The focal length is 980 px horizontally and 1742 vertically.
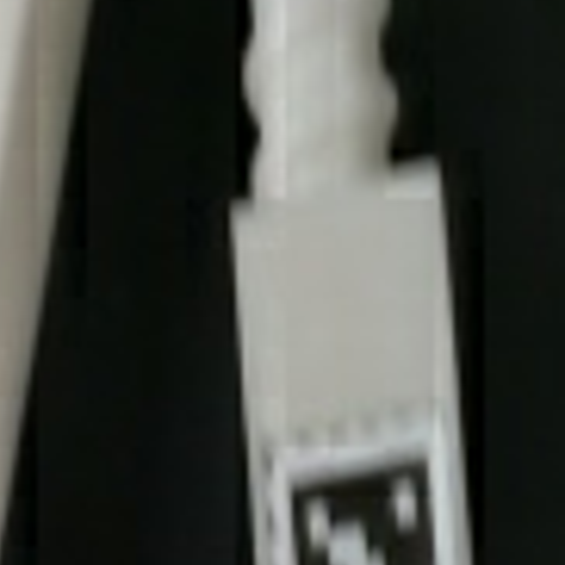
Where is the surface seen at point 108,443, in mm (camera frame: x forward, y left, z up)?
(168, 30, -16)

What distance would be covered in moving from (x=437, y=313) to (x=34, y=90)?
65 mm

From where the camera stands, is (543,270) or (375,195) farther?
(543,270)

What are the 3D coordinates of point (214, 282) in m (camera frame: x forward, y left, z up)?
(0.171, 0.012, 0.000)

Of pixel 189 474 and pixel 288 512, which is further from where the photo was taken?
pixel 189 474

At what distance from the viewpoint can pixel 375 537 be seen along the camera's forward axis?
5.42 inches

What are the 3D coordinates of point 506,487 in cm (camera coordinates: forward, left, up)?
(16.8, -3.8, -2.0)

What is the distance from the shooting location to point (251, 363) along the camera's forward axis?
0.14 meters

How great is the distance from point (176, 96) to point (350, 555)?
6.2 cm

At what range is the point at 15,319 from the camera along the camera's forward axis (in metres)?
0.16

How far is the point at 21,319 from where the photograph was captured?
160 millimetres

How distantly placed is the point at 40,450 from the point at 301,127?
0.06 m

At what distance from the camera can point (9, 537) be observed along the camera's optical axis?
0.544ft

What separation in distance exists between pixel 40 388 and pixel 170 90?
3.7 centimetres

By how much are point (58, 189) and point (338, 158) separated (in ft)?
0.17

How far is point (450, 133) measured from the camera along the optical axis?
0.572ft

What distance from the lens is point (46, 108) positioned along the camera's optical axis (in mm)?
159

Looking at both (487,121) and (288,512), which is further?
(487,121)

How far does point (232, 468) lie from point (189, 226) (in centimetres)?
2.5

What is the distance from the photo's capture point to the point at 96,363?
6.67 inches

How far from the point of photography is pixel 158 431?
0.552 feet
